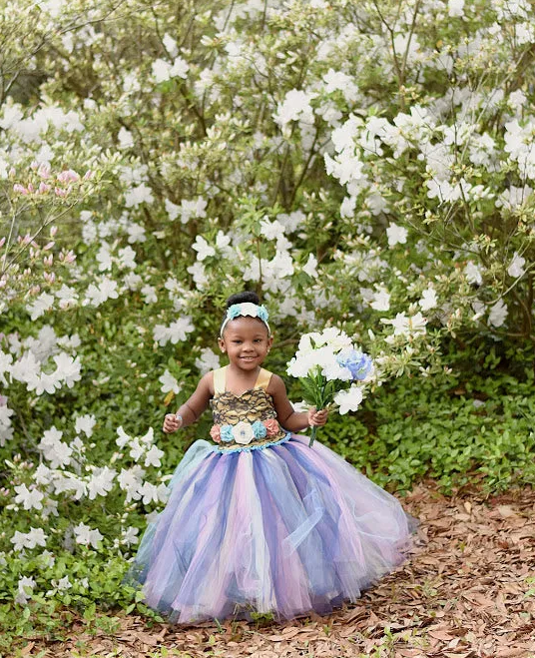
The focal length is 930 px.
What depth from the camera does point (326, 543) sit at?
12.3 feet

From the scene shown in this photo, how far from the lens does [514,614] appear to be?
3.50 metres

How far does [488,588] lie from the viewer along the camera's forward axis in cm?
377

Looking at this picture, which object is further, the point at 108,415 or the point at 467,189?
the point at 108,415

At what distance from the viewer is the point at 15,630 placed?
12.2ft

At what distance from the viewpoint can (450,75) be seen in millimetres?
5114

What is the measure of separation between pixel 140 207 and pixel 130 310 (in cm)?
63

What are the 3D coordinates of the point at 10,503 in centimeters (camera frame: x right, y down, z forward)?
(-124, 84, 445)

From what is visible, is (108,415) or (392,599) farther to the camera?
(108,415)

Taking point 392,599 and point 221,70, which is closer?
point 392,599

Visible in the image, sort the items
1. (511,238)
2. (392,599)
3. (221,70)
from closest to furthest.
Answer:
(392,599) → (511,238) → (221,70)

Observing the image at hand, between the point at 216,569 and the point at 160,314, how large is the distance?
200 cm

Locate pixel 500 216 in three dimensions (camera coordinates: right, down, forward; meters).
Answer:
(1.25, -0.61, 5.05)

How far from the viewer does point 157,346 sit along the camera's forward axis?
17.3ft

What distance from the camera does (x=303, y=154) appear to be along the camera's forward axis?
5728 millimetres

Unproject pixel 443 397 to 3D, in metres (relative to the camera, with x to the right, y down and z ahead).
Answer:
(1.00, 0.39, 5.30)

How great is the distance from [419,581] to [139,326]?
86.1 inches

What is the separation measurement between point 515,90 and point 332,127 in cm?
103

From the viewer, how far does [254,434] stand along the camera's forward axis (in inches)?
153

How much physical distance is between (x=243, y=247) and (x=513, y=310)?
1667 millimetres

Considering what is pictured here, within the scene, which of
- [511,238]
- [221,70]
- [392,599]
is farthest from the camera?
[221,70]

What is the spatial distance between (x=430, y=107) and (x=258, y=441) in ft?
7.72

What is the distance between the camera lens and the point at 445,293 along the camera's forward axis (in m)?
4.64
